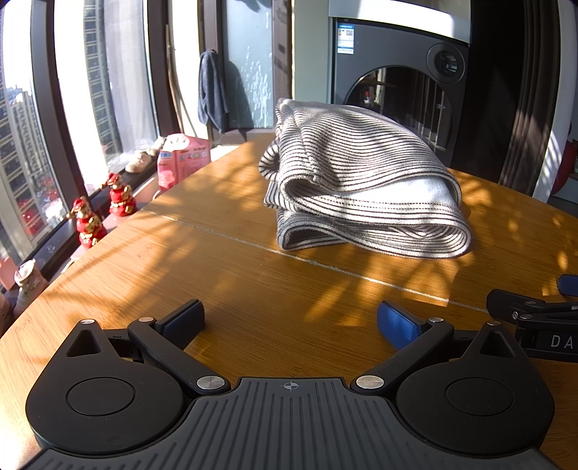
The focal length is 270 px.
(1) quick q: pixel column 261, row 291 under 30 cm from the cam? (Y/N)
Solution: Y
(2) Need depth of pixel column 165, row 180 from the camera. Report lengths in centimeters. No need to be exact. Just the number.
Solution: 87
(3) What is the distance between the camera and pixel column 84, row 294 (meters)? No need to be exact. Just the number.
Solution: 0.16
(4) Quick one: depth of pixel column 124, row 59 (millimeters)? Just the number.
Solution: 949
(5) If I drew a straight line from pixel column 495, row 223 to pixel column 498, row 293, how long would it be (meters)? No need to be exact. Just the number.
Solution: 0.14
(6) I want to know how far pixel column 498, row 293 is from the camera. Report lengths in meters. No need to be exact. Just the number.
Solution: 0.14
